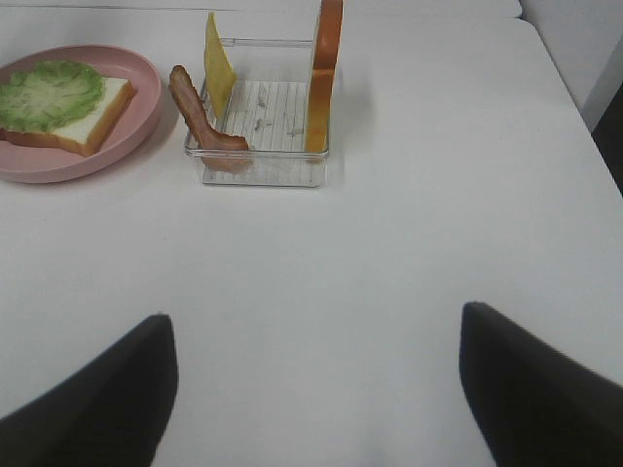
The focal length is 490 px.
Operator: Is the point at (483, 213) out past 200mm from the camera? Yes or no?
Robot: Yes
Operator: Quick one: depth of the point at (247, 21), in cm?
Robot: 66.7cm
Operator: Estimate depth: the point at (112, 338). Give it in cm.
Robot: 37.5cm
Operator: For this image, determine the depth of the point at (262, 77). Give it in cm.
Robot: 58.5cm
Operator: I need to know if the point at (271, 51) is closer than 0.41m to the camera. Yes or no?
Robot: No
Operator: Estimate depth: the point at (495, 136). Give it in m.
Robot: 0.522m
